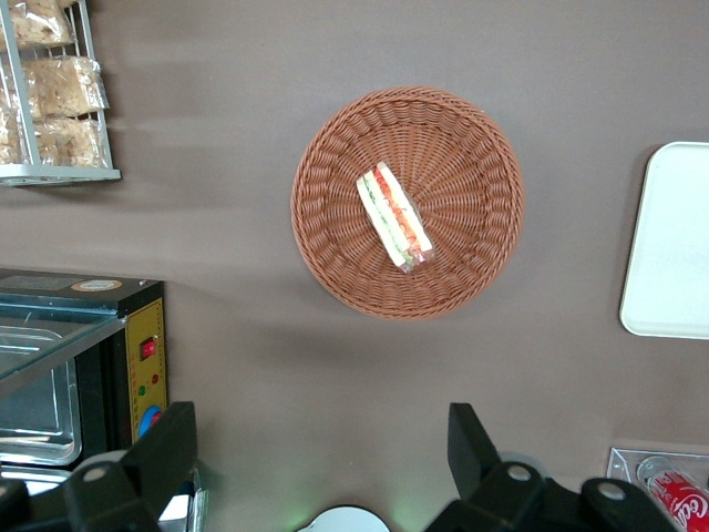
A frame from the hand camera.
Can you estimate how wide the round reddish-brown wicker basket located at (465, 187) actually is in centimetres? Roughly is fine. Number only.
29
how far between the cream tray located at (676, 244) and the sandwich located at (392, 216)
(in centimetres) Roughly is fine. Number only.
40
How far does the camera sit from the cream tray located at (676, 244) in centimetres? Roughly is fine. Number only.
59
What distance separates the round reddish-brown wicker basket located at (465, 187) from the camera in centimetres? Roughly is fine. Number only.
58
